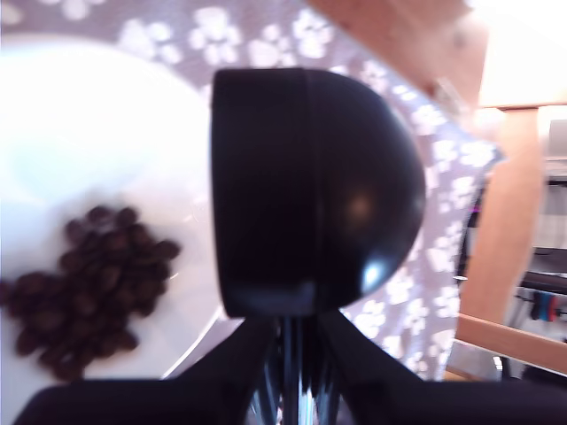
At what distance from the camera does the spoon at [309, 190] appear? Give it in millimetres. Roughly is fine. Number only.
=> 59
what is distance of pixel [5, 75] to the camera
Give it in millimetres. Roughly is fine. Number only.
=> 140
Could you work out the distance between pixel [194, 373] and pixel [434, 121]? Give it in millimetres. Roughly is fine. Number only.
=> 359
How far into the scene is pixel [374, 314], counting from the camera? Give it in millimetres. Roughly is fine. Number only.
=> 331
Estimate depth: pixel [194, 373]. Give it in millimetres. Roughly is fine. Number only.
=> 79
